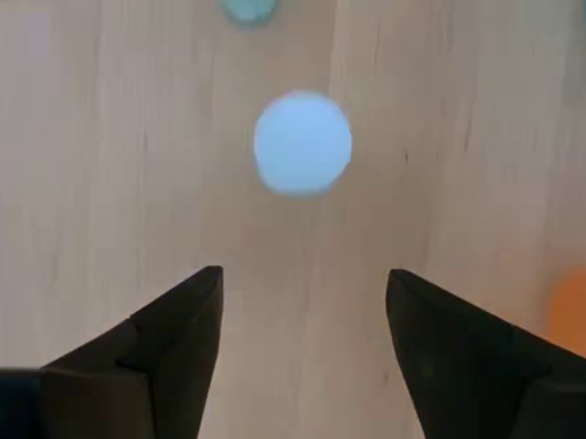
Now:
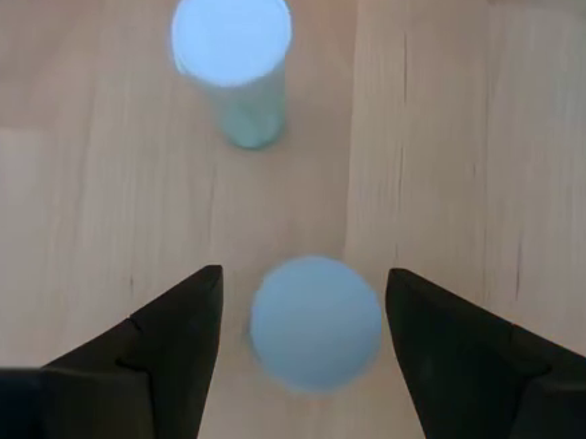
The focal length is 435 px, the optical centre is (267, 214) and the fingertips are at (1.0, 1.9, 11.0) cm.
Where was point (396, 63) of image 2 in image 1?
out of view
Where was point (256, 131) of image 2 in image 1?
[253, 3]
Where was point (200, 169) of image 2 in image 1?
[203, 41]
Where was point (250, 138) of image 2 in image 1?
[248, 10]
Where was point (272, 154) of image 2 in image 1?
[266, 29]
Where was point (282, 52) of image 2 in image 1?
out of view
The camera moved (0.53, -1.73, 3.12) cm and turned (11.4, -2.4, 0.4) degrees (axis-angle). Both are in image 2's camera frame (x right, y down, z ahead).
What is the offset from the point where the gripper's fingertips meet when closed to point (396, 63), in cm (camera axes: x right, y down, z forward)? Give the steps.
Same point in image 1: out of view, so can't triangulate
Depth by eye ≈ 15.8 cm
Right of the camera = (x - centre x) · depth / focal length = (396 - 267) · 15.8 / 435 = 4.7 cm
Down from the camera = (y - centre y) · depth / focal length = (63 - 214) · 15.8 / 435 = -5.5 cm
From the fingertips = (right, down, depth) - fingertips = (4.7, -5.5, 15.8) - (1.0, 1.9, 11.0) = (3.7, -7.4, 4.8) cm
Would the fingertips close on that exact spot? no
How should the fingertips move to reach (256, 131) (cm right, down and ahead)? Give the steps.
Same point in image 1: (253, 3)
Lens distortion: small, but the shift is too small to rely on once the turn is undone
Depth by eye ≈ 14.0 cm
Right of the camera = (x - centre x) · depth / focal length = (256 - 267) · 14.0 / 435 = -0.4 cm
Down from the camera = (y - centre y) · depth / focal length = (131 - 214) · 14.0 / 435 = -2.7 cm
From the fingertips = (right, down, depth) - fingertips = (-0.4, -2.7, 14.0) - (1.0, 1.9, 11.0) = (-1.4, -4.6, 3.0) cm
Would the fingertips close on that exact spot? no
